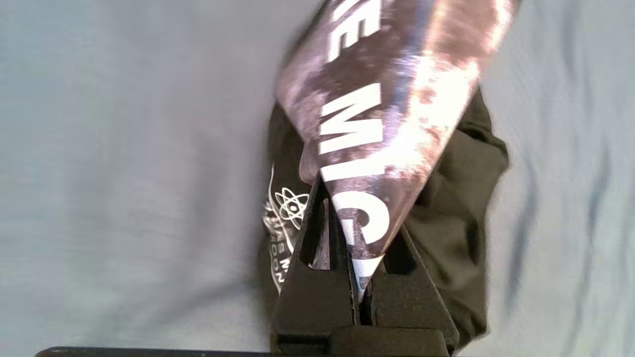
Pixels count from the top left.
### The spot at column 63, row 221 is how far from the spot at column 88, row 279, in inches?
My estimate is 1.6 inches.

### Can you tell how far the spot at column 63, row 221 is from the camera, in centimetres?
Depth: 20.1 centimetres.

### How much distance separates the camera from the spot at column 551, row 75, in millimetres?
The spot at column 551, row 75 sits about 419 millimetres away.

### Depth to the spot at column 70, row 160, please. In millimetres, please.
Depth: 199 millimetres.

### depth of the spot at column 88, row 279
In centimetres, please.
Estimated at 21.0 centimetres.

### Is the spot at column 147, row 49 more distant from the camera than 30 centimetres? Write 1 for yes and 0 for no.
0

